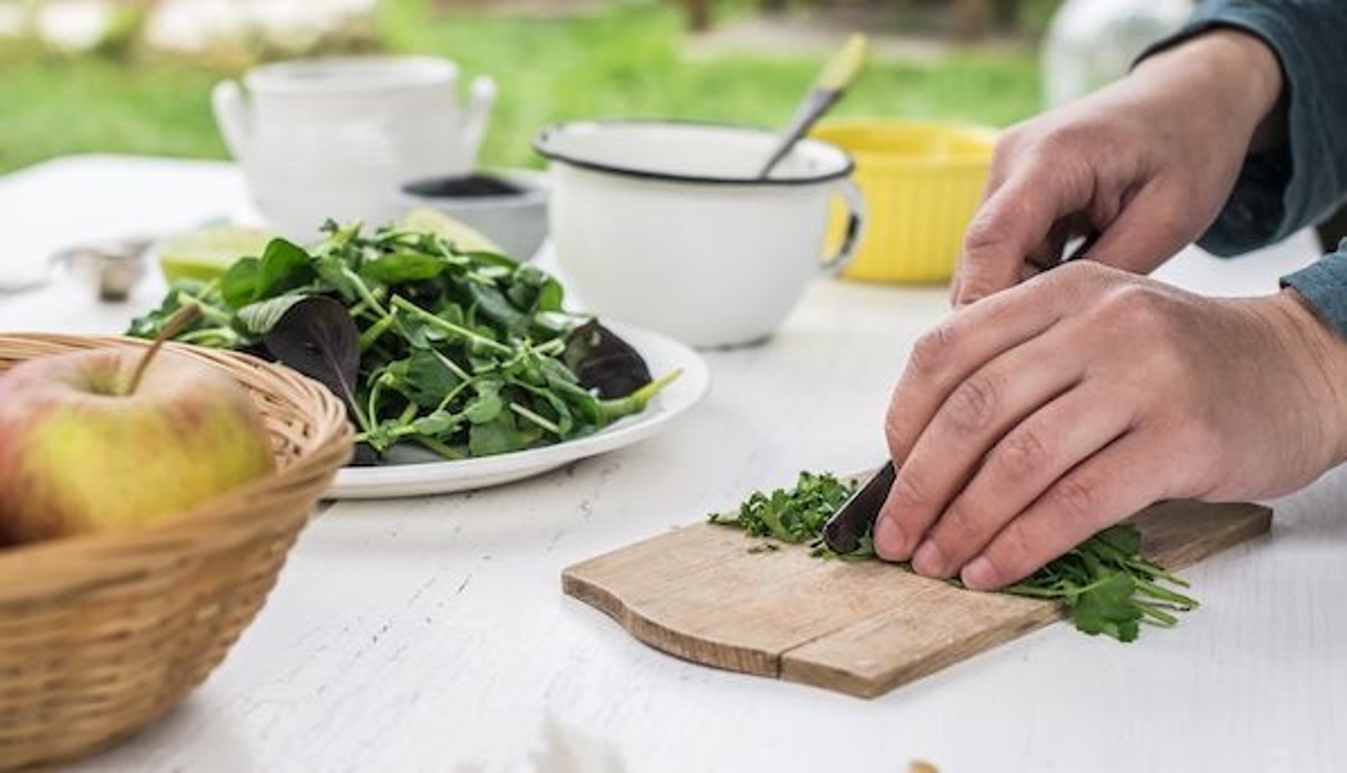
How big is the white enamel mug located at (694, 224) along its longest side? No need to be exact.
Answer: roughly 15 centimeters
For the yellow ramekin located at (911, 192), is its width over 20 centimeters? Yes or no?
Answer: no
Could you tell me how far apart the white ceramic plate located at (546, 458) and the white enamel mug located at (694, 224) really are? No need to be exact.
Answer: roughly 20 centimeters
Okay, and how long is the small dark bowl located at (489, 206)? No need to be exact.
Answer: roughly 8 centimeters
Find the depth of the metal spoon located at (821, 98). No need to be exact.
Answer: roughly 94 centimeters
